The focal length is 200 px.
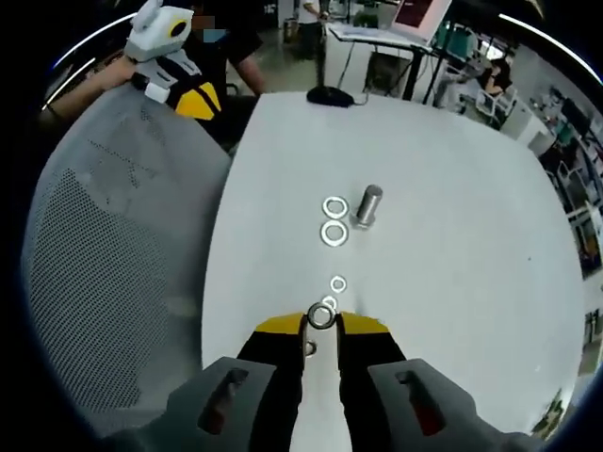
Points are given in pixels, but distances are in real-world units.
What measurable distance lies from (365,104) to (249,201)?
1.231ft

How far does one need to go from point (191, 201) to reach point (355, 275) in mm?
251

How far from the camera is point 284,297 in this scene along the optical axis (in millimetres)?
216

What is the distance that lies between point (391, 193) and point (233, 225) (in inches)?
9.28

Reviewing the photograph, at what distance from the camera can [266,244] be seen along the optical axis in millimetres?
246

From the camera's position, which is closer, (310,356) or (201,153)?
(310,356)

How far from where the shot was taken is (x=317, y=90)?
393 mm

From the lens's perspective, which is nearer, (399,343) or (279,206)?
(399,343)

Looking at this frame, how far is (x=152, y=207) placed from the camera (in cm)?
18.7

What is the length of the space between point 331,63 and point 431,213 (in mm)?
2084

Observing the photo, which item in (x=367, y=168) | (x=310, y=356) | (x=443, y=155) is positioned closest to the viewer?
(x=310, y=356)

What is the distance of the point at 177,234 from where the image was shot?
228mm

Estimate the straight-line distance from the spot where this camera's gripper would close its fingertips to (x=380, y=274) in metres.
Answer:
0.123

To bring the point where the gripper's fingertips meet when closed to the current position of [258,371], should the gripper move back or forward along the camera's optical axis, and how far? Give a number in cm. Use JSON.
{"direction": "back", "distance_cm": 7.7}

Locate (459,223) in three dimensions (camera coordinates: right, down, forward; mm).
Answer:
(235, -3, 265)

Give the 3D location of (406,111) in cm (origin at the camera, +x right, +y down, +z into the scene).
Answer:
(23.7, -29.6, 41.7)

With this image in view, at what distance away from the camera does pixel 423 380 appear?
1.62 inches

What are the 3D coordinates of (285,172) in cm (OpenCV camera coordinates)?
(-4.6, -8.3, 30.2)

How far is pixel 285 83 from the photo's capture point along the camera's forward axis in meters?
2.016

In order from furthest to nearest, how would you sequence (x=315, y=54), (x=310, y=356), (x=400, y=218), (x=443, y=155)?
(x=315, y=54)
(x=443, y=155)
(x=400, y=218)
(x=310, y=356)

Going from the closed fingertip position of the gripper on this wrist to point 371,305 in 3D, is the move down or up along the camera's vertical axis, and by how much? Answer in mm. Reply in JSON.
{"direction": "down", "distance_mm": 37}

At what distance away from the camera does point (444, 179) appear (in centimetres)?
30.8

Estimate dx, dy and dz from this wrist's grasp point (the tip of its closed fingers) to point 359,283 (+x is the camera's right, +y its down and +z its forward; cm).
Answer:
(4.1, 1.3, 9.7)

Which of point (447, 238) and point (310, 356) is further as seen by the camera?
point (447, 238)

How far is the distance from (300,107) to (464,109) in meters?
2.471

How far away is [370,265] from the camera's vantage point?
235 mm

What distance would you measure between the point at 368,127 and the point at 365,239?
9.99 inches
